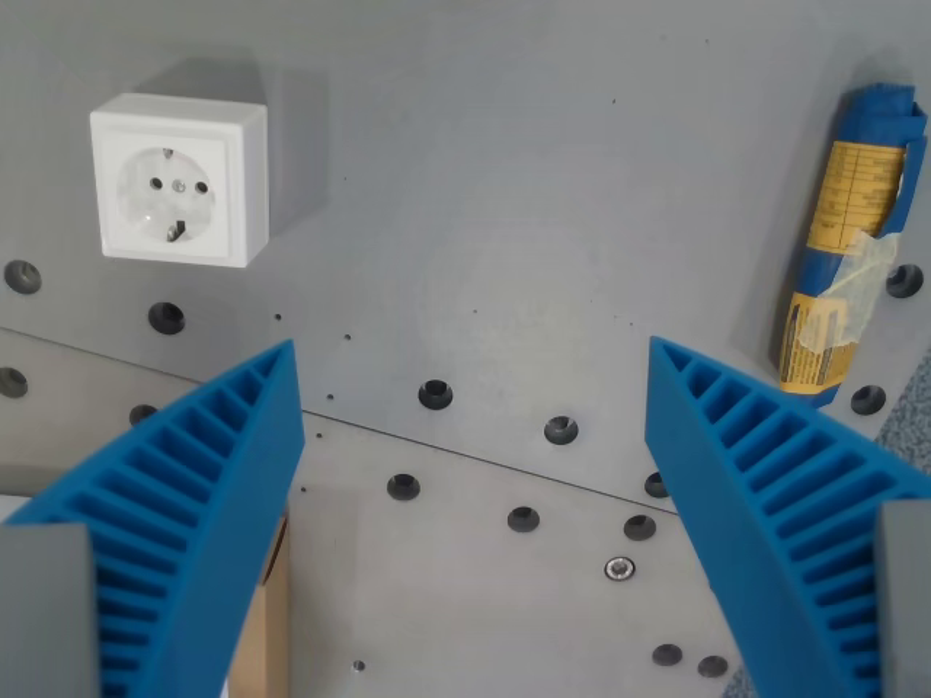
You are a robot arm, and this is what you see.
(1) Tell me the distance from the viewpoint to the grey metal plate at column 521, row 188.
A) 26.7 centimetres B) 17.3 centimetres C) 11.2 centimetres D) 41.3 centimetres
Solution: D)
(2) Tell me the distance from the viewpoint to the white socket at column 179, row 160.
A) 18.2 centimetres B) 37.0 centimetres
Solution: B)
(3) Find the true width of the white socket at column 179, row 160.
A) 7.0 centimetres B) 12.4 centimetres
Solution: A)
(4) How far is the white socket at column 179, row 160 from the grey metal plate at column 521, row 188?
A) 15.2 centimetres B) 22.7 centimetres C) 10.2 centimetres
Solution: A)
